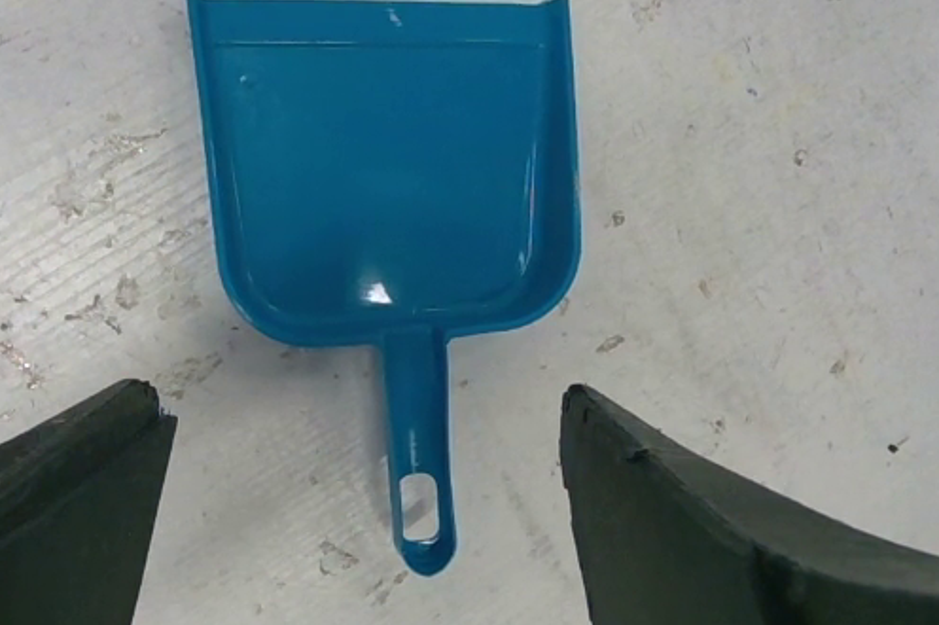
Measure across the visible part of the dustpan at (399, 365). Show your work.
True span ≈ 18.4 cm
Opposite edges: (378, 0), (412, 571)
Span in pixels = √((412 - 378)² + (571 - 0)²) = 572 px
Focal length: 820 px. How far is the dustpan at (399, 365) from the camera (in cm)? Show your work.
Depth = focal length × true span / span in pixels = 820 × 18.4 / 572 = 26.4 cm
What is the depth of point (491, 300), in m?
0.281
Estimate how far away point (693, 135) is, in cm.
29.8
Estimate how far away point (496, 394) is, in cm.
28.7
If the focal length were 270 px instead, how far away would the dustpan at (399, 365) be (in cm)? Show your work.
Depth = focal length × true span / span in pixels = 270 × 18.4 / 572 = 8.7 cm
